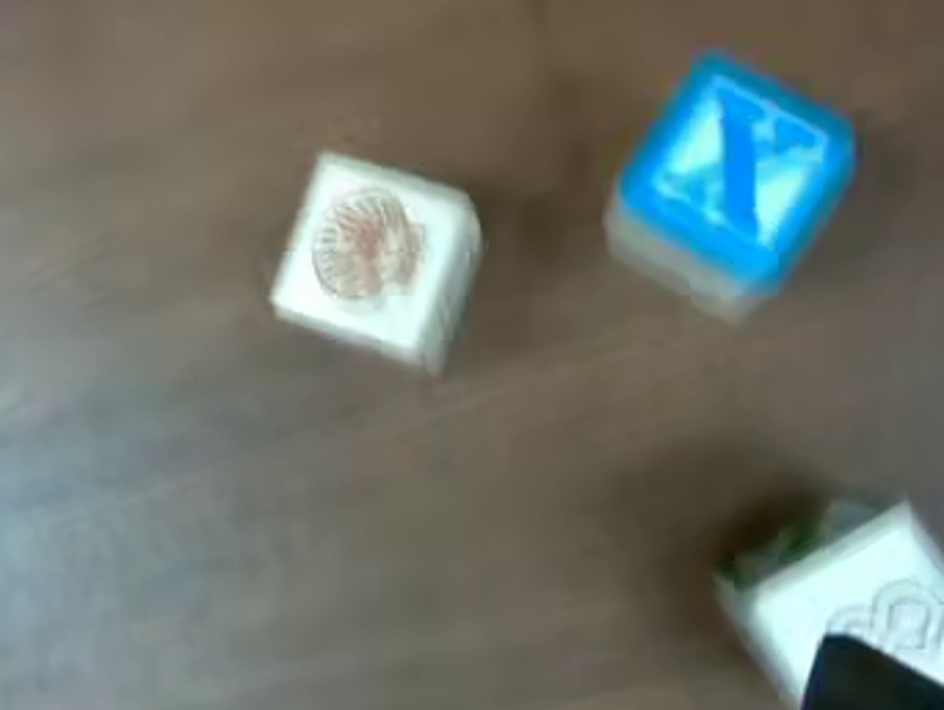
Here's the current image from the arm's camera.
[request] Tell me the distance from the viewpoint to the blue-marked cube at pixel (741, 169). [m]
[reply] About 0.150 meters
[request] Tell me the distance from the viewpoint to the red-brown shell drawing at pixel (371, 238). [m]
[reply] About 0.162 meters
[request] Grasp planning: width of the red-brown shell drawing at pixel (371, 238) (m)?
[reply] About 0.020 meters
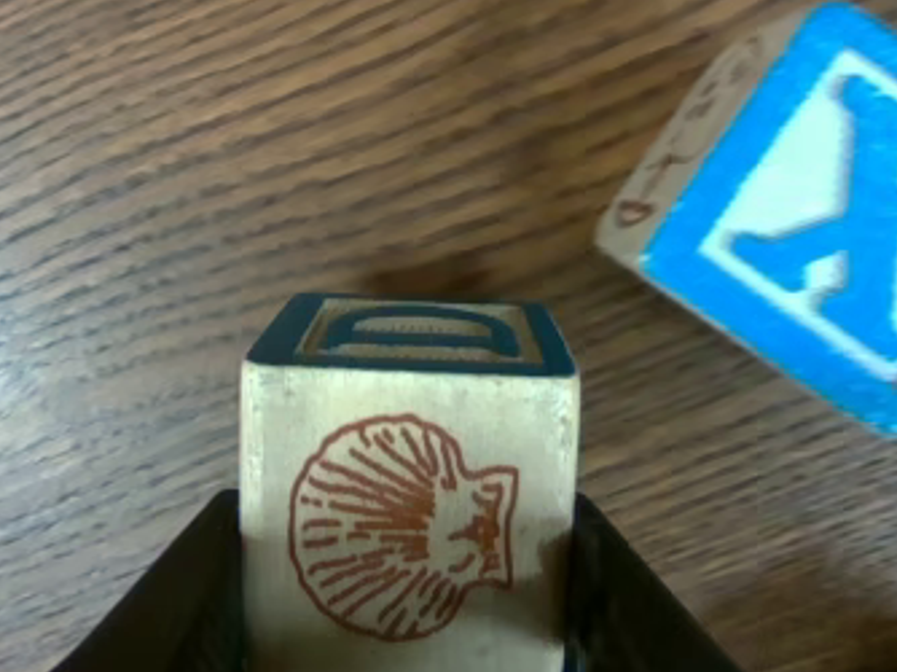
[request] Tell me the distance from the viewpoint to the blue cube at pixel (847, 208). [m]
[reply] About 0.077 meters
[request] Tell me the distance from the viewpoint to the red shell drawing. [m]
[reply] About 0.077 meters
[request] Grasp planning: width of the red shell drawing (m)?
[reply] About 0.019 meters
